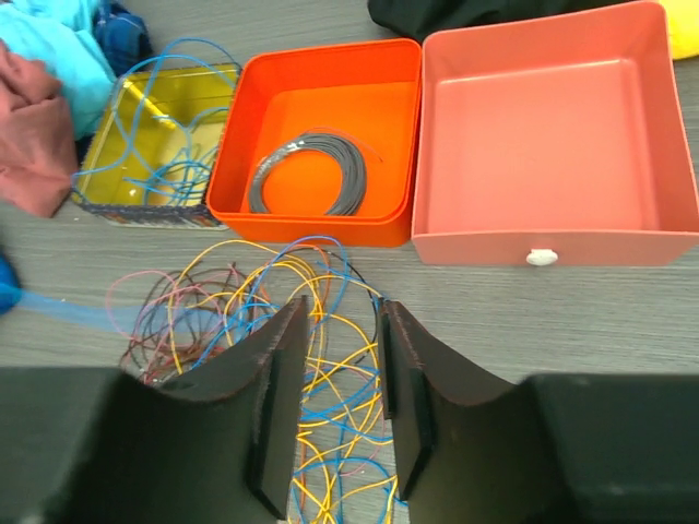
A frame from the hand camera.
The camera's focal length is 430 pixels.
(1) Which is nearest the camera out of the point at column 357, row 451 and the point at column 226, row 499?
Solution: The point at column 226, row 499.
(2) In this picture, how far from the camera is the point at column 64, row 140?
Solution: Around 47.7 centimeters.
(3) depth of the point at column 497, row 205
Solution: Around 36.7 centimeters.
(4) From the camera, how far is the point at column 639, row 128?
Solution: Around 35.2 centimeters.
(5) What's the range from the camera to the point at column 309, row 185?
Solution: Around 42.8 centimeters.
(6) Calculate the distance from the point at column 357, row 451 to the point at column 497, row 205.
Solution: Around 23.3 centimeters.
